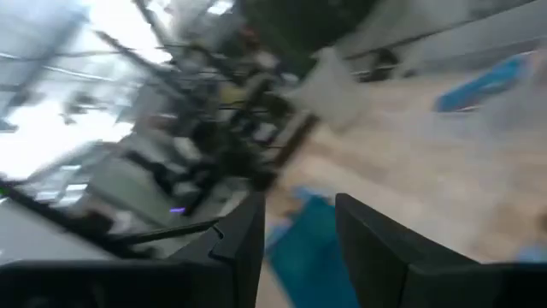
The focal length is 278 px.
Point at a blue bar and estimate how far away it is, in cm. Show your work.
Position in the image: (483, 83)
Edges: (479, 76), (490, 95)
Span in the image = sqrt((490 - 479)^2 + (95 - 76)^2) = 22 px
True span ≈ 2.7 cm
Distance from the camera = focal length * true span / span in the image = 278 * 2.7 / 22 = 34.1 cm
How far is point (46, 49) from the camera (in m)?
2.667
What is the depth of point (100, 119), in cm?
294.6
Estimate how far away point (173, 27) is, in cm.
256.9
